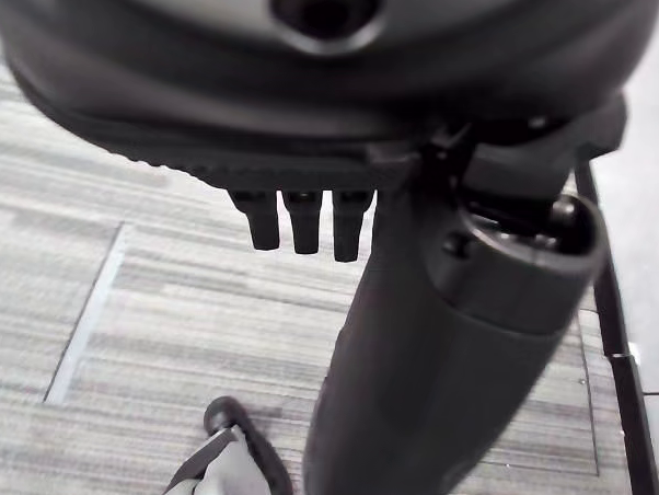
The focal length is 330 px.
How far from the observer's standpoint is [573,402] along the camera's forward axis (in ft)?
2.191

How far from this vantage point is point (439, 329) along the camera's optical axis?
0.206 ft

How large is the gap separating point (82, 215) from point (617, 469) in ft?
3.823

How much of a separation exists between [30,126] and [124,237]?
31.8 cm

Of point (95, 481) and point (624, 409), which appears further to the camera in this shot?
point (624, 409)

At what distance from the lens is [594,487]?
0.616 m

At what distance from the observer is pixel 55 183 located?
0.644m

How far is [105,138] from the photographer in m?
0.059

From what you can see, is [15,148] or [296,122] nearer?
[296,122]

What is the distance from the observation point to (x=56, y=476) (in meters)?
0.460

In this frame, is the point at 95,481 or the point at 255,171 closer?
the point at 255,171

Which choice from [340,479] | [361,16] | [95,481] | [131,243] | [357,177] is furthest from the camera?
[131,243]

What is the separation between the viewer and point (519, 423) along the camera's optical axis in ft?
2.077

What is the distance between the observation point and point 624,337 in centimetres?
70.2

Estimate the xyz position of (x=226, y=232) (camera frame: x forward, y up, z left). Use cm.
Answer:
(67.3, 2.9, 20.8)

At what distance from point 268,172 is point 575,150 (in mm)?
54

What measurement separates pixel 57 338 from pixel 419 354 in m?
0.663

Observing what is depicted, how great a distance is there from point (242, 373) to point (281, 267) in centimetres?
21.0

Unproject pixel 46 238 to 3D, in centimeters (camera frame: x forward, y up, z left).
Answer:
(60.0, 1.6, 50.5)

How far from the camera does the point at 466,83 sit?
4.6 cm

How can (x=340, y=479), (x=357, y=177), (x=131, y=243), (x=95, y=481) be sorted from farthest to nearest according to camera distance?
1. (x=131, y=243)
2. (x=95, y=481)
3. (x=340, y=479)
4. (x=357, y=177)

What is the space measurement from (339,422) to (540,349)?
0.053 metres

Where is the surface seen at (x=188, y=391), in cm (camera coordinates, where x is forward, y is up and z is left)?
(54.6, -23.9, 23.2)
